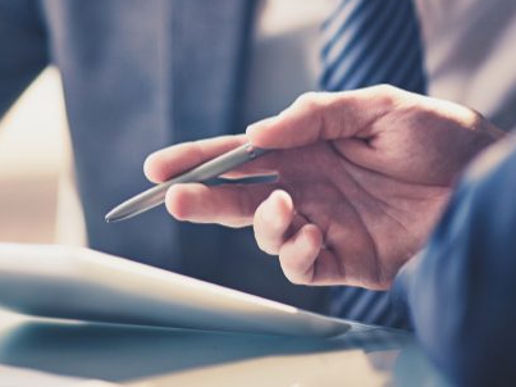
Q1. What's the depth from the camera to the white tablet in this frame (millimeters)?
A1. About 507mm.

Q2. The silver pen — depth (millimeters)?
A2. About 586mm.

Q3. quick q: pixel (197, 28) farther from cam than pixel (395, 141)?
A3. Yep.

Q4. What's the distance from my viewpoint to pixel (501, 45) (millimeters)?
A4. About 789mm.

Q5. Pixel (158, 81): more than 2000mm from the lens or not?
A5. Nope.

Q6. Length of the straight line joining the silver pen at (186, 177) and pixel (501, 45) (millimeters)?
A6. About 293mm.

